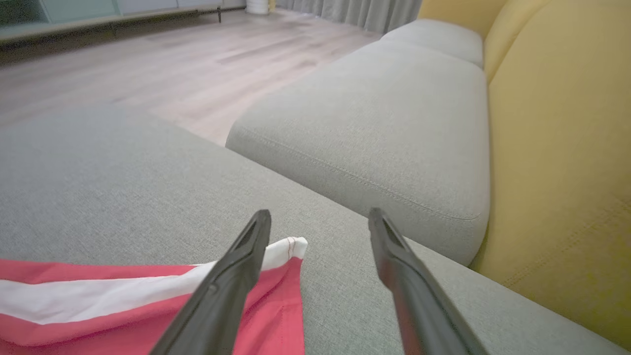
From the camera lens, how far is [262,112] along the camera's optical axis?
52.8cm

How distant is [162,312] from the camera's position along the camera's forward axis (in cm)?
16.8

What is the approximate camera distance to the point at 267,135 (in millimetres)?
487

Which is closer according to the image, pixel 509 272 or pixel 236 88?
pixel 509 272

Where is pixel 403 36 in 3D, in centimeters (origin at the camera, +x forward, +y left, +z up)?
(129.0, -47.1, 86.5)

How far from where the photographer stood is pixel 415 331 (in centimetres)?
6.0

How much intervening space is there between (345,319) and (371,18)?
3715 millimetres

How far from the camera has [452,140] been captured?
526 mm

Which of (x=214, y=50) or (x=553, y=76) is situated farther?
(x=214, y=50)

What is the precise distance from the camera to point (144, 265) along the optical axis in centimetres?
22.2

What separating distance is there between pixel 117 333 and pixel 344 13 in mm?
3878

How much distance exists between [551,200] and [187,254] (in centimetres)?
46.9

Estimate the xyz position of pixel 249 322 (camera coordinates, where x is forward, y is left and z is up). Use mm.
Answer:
(185, 51, -96)

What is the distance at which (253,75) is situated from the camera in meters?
1.550

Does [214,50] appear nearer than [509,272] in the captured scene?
No

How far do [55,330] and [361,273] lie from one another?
24.0 cm

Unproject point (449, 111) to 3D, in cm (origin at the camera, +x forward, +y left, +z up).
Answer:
(61.7, -34.3, 21.9)

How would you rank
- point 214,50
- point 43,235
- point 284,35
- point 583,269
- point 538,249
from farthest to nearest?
point 284,35 > point 214,50 > point 538,249 > point 583,269 > point 43,235

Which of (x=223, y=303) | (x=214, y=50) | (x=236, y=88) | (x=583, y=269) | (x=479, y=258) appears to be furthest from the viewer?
(x=214, y=50)

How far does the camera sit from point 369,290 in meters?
0.238

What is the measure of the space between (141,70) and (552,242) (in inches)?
75.76

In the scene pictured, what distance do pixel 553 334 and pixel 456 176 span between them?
0.910 ft

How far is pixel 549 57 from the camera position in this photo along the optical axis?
551 millimetres
